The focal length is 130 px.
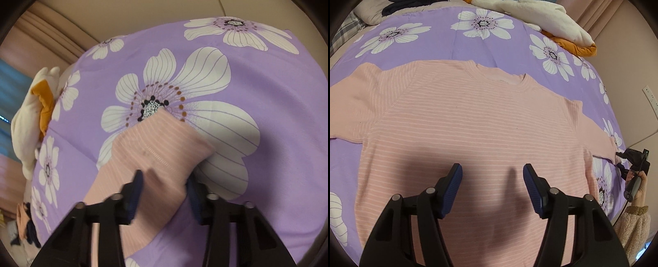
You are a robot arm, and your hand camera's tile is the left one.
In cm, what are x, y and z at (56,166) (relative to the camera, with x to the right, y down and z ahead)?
(-32.2, 7.6, 27.7)

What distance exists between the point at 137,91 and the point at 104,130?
8.9 centimetres

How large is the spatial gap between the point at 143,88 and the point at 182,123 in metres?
0.10

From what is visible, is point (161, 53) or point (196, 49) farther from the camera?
point (161, 53)

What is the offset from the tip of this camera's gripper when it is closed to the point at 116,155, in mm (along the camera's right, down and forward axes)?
(-55, -19, 10)

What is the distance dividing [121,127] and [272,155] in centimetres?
18.7

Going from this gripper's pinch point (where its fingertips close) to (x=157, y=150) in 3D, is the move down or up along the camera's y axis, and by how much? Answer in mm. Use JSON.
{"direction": "up", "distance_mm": 28}

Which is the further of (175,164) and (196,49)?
(196,49)

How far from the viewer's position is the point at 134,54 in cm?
25.2

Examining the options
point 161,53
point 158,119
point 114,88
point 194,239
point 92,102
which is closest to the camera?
point 194,239

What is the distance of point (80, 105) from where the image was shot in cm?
30.3

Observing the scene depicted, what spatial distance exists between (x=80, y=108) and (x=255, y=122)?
0.39 metres

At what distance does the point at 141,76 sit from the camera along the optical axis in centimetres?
20.0

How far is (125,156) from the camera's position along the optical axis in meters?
0.13

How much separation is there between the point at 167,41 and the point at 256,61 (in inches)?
6.88

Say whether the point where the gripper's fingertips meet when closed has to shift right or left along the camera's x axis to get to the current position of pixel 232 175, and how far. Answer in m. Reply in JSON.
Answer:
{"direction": "right", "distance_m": 0.056}

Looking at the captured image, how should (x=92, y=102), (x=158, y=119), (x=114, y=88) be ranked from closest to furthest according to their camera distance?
(x=158, y=119), (x=114, y=88), (x=92, y=102)

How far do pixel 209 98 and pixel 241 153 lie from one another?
0.06m

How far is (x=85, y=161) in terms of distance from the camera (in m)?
0.21

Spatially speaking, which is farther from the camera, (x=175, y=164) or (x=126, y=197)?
(x=175, y=164)

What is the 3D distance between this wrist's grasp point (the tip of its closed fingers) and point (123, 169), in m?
0.04

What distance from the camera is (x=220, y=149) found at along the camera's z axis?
103 mm

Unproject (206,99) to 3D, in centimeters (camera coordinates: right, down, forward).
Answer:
(4.5, -4.4, 12.1)

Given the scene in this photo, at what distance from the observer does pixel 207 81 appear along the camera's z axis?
0.410ft

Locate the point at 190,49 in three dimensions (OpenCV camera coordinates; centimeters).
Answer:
(4.0, -13.7, 15.1)

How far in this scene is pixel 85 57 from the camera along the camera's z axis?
1.207 ft

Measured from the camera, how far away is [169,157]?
0.11m
